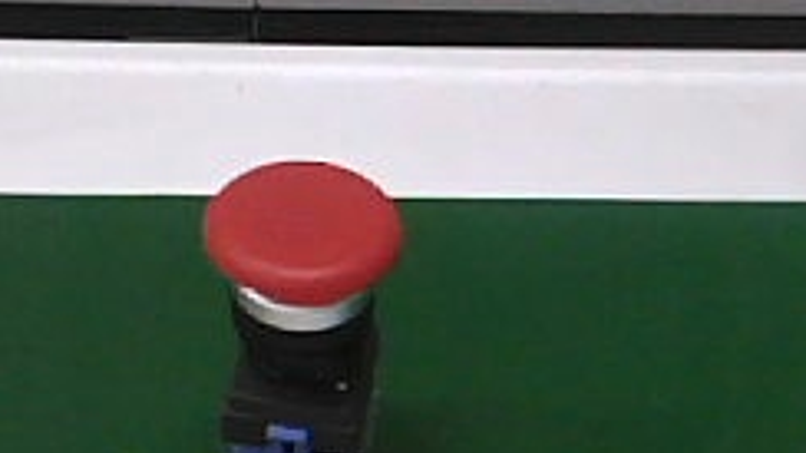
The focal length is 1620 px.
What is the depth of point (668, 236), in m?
0.427
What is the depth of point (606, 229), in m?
0.427
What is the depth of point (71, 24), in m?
0.579
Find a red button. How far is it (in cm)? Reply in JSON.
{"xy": [298, 229], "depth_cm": 30.6}
